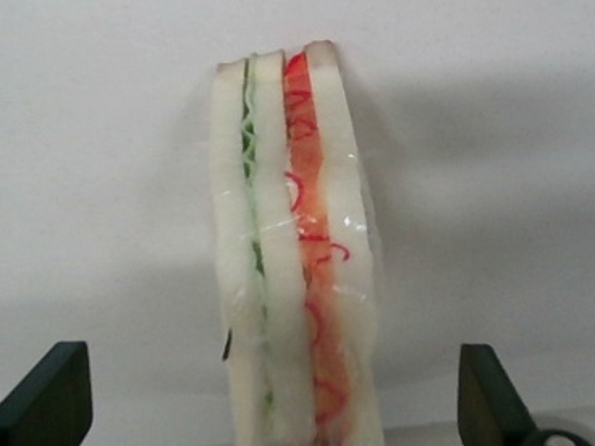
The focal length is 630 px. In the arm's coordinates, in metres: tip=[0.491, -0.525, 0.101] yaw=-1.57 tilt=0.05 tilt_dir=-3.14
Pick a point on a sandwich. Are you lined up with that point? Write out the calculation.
Sandwich: pixel (293, 259)
Going straight down, the gripper lands at: (284, 316)
Gap right in the image ≈ 0.002 m
Gap up in the image ≈ 0.013 m
Image right, in the arm's axes = (cos(yaw), sin(yaw)) = (cos(-1.57), sin(-1.57)) = (0.001, -1.000)
Image up, in the arm's axes = (-sin(yaw), cos(yaw)) = (1.000, 0.001)
Move = gap right × image right + gap up × image up = 0.002 × (0.001, -1.000) + 0.013 × (1.000, 0.001) = (0.013, -0.002) m
New position = tip + move = (0.491, -0.525) + (0.013, -0.002) = (0.504, -0.527) m
Length of the move = √(0.013² + (-0.002)²) = 0.013 m
Lined up (within 0.02 m)? 0.013 < 0.02, so yes
